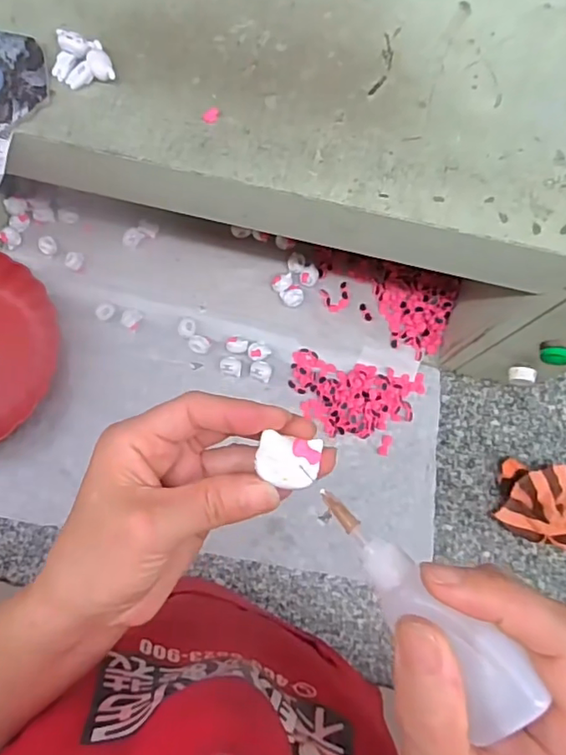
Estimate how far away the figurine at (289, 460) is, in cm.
22.2
